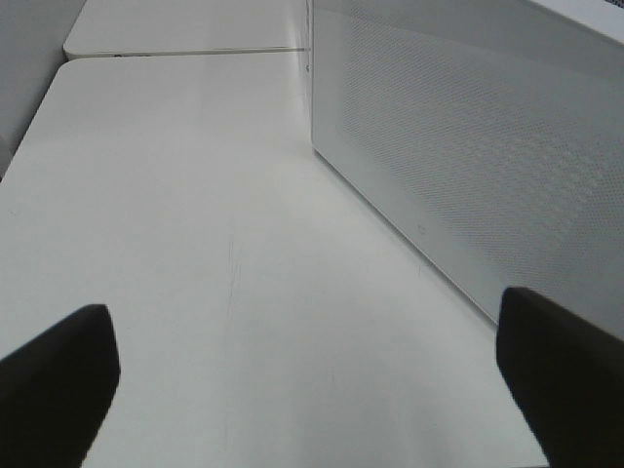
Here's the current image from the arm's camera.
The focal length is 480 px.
Estimate the camera's range to the point at 283,48. Give it in centimeters. Depth: 68.7 cm.
Which is further into the scene, the microwave door located at 487,146 or the point at 219,369? The point at 219,369 lies farther out.
Depth estimate for the point at 223,368, please. Give it in centimeters. Depth: 37.1 cm.
For this image, determine the depth of the point at 341,440. Give it in centimeters. About 33.5 cm.
